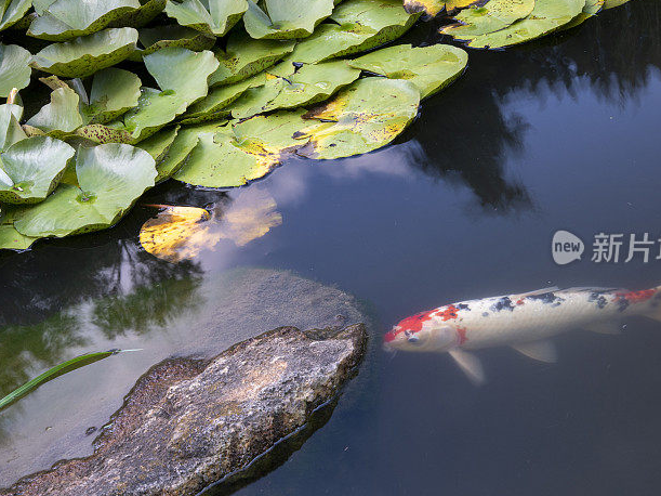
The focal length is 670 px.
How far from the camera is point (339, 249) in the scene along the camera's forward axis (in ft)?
10.6

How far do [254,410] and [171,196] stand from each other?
5.78 feet

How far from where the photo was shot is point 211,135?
397 cm

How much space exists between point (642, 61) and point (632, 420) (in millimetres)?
2762

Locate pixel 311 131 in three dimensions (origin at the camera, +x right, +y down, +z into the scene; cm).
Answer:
(-11, -67, 391)

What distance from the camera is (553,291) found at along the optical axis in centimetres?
276

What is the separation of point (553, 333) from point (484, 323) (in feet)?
0.92

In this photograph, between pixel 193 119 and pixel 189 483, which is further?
pixel 193 119

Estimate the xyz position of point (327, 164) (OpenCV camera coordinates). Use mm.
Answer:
(-17, -476, 3824)

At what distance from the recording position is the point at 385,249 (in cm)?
319

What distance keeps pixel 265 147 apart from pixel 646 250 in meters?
2.08

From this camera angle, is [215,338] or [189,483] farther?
[215,338]

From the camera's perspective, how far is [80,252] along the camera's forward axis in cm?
358

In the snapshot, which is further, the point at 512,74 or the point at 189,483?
the point at 512,74

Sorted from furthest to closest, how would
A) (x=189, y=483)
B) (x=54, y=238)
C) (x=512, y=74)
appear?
(x=512, y=74) → (x=54, y=238) → (x=189, y=483)

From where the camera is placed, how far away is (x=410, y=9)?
4616mm

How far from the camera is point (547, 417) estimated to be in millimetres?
2387

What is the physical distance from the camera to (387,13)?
475 centimetres

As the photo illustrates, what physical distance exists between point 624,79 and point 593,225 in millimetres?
1535

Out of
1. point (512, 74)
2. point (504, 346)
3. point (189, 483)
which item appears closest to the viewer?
point (189, 483)

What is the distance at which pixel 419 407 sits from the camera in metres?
2.50

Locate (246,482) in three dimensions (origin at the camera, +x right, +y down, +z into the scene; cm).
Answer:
(-29, 81, 235)

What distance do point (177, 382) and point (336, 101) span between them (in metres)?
2.12
